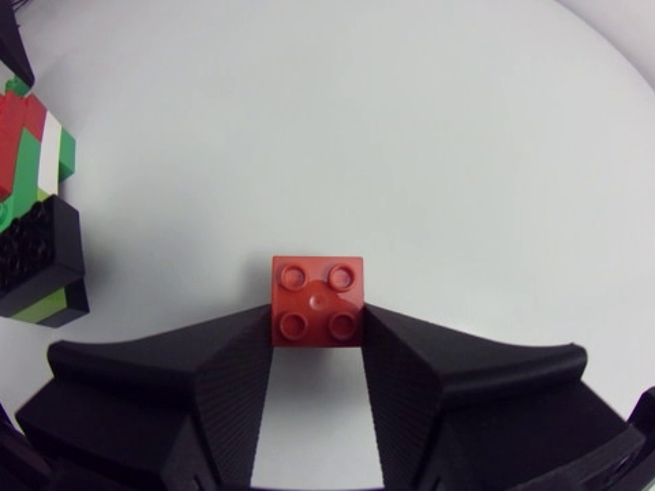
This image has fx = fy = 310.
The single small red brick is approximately 0.033 metres in width.
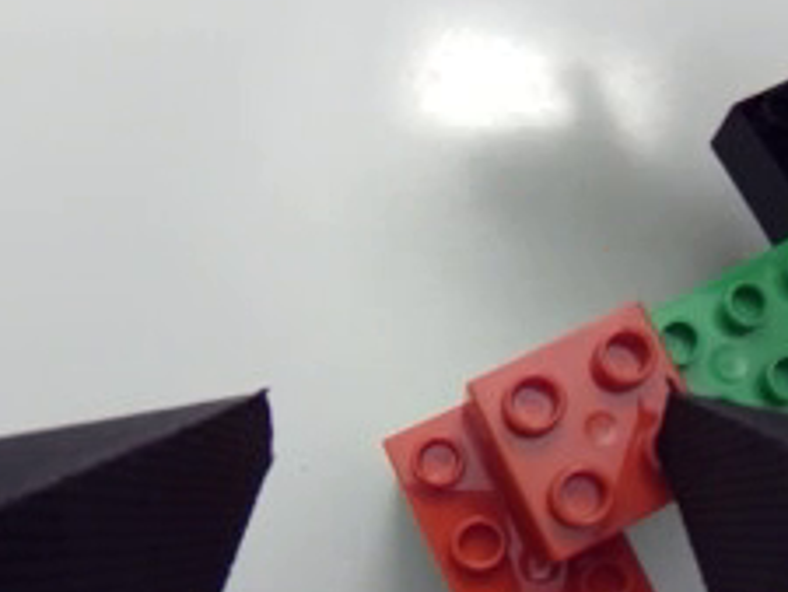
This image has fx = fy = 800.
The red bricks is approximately 0.031 metres in width.
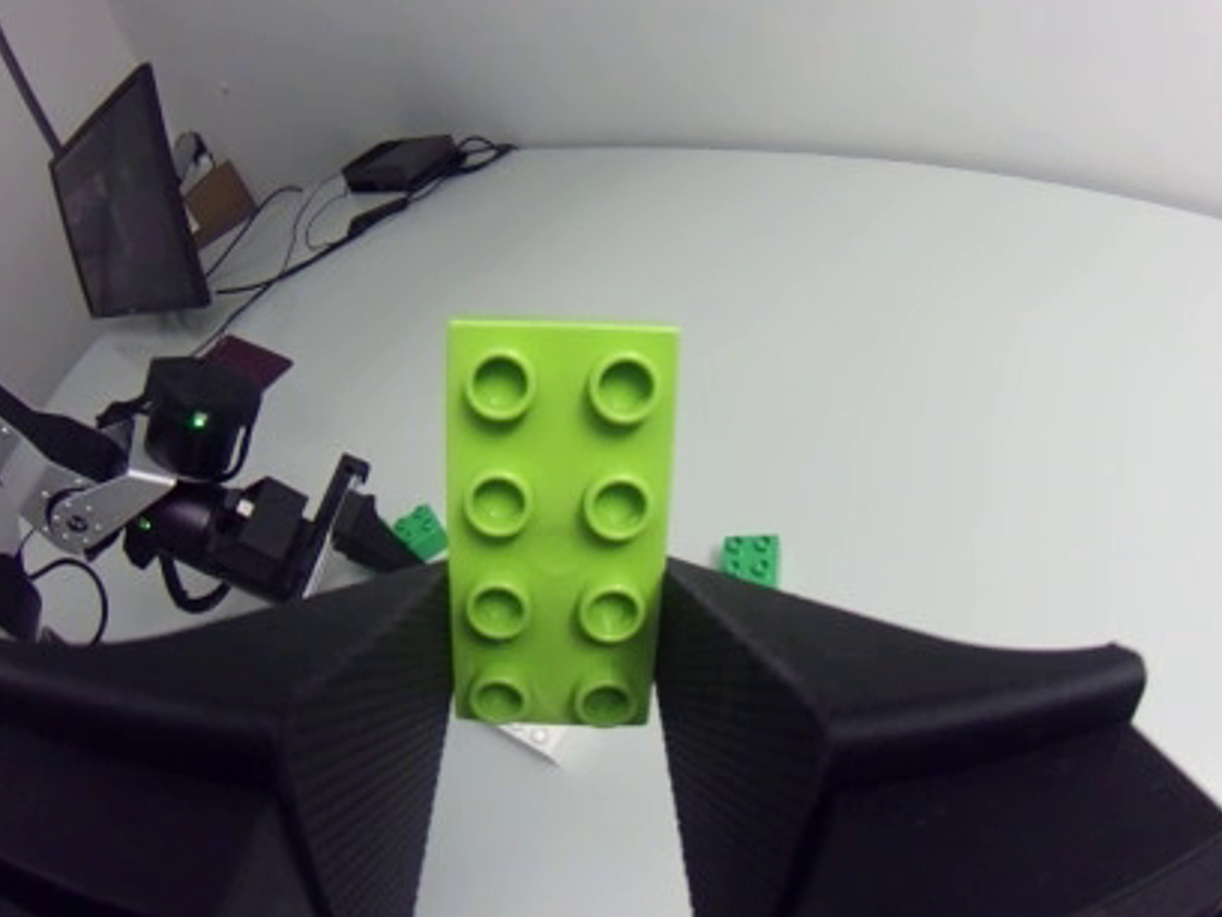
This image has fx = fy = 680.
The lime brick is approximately 0.032 metres in width.
